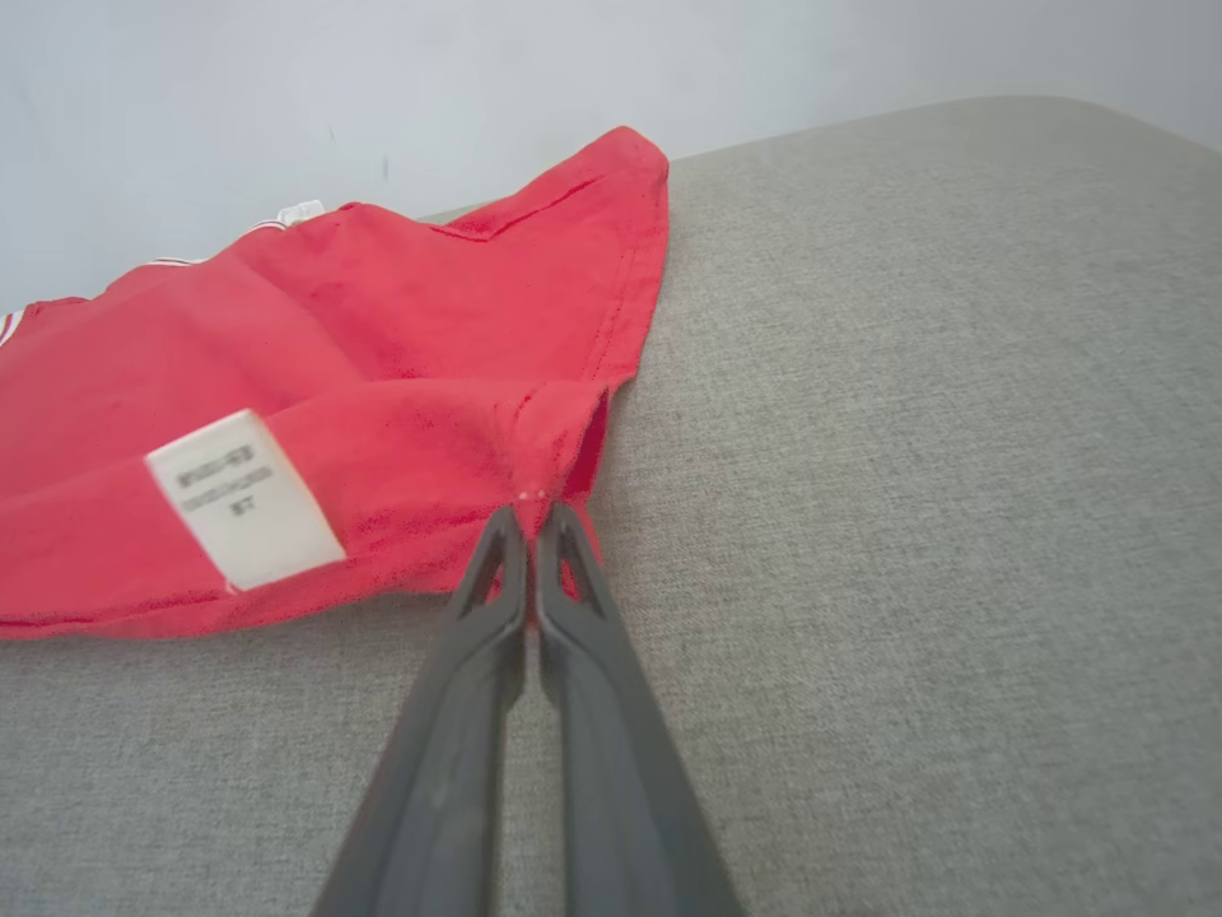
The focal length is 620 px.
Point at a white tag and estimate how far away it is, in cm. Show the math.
Position in the image: (228, 479)
Opposite edges: (198, 430), (288, 575)
Span in pixels = sqrt((288 - 198)^2 + (575 - 430)^2) = 171 px
Physical span ≈ 3.8 cm
Depth = focal length * physical span / span in pixels = 620 * 3.8 / 171 = 13.8 cm
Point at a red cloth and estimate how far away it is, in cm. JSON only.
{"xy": [427, 345], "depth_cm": 23.8}
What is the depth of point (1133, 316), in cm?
18.3
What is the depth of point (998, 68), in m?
0.466
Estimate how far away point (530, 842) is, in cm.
12.4
